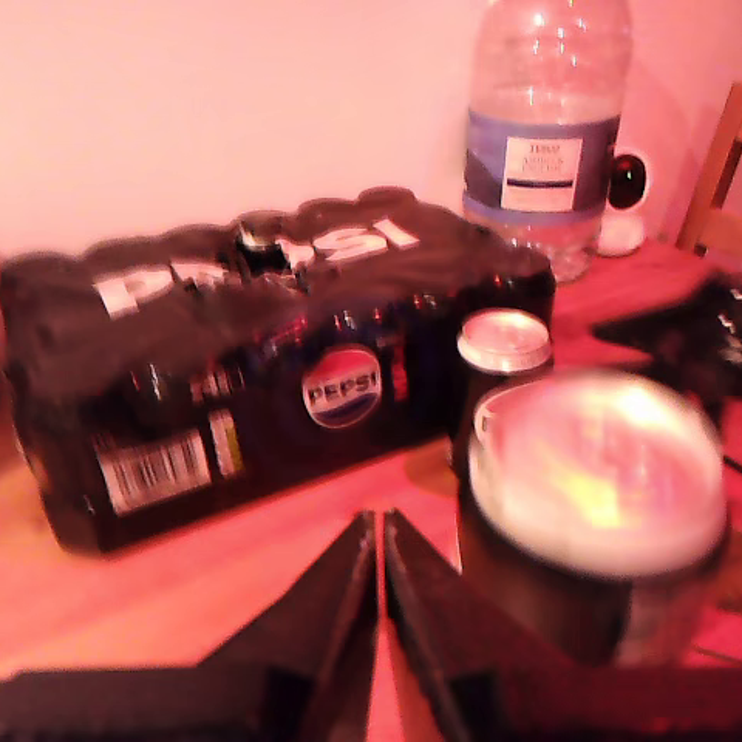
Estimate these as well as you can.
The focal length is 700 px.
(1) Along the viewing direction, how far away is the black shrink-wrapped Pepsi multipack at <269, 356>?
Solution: Around 44.4 centimeters
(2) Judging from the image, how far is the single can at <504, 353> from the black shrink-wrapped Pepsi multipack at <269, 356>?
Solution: Around 14.8 centimeters
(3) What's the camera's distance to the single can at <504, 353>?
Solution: Around 43.5 centimeters
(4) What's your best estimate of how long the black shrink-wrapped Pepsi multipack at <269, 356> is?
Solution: Around 38.6 centimeters
